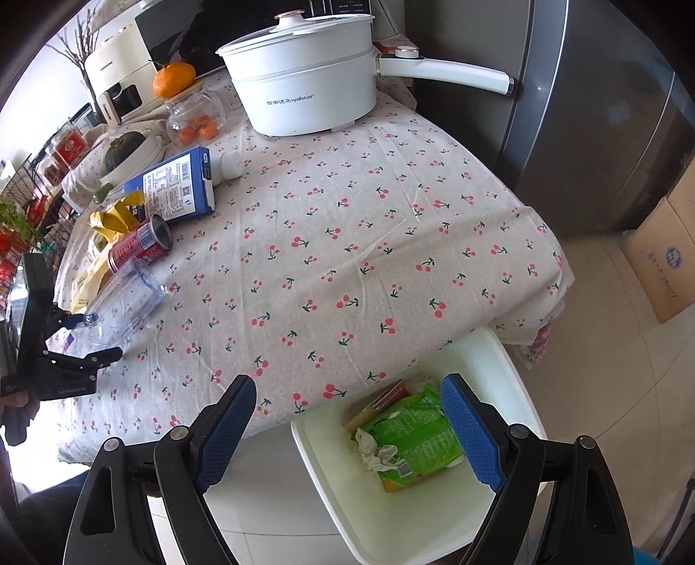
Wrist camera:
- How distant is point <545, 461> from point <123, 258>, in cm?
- 39.7 cm.
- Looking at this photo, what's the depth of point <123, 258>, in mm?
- 237 mm.
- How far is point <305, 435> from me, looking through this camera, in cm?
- 23.3 cm.
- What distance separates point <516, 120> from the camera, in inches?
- 11.5 in.
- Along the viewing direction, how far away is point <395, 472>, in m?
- 0.387 m.
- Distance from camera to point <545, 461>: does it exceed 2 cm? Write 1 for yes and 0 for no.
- 1
